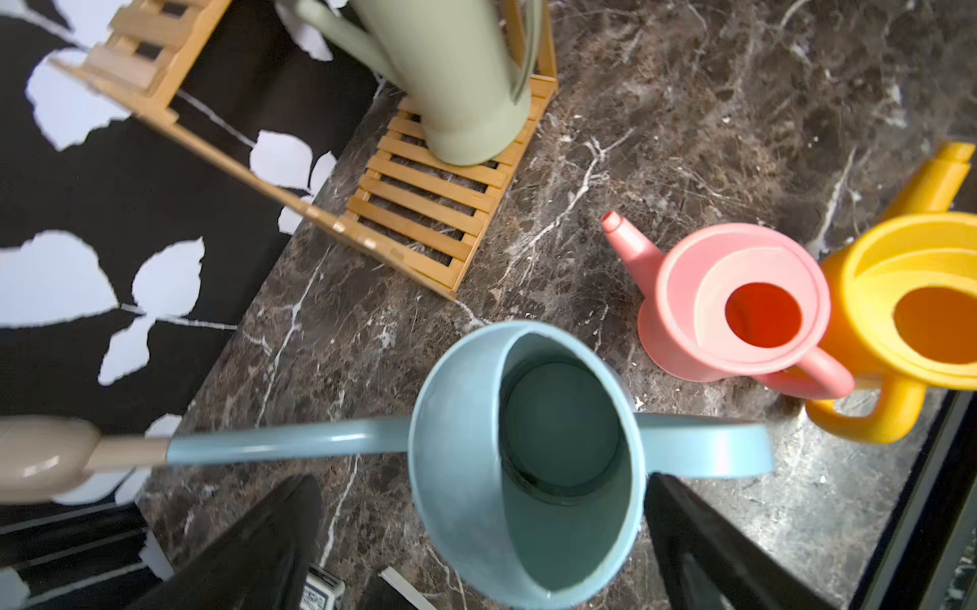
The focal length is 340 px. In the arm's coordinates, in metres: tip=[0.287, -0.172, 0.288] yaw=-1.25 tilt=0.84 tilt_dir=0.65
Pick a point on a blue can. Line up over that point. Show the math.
Blue can: at (464, 422)
Going straight down, the gripper lands at: (573, 434)
Gap right in the picture ≈ -0.028 m
Gap up in the picture ≈ 0.015 m
Picture right, in the arm's axes = (cos(yaw), sin(yaw)) = (cos(-1.25), sin(-1.25)) = (0.315, -0.949)
Picture up, in the arm's axes = (-sin(yaw), cos(yaw)) = (0.949, 0.315)
Move = gap right × picture right + gap up × picture up = -0.028 × (0.315, -0.949) + 0.015 × (0.949, 0.315) = (0.005, 0.031) m
Target = tip + move = (0.287, -0.172) + (0.005, 0.031) = (0.292, -0.141) m
Distance to move = √(0.005² + 0.031²) = 0.031 m
Lined up before moving (within 0.02 m)? 0.031 ≥ 0.02, so no
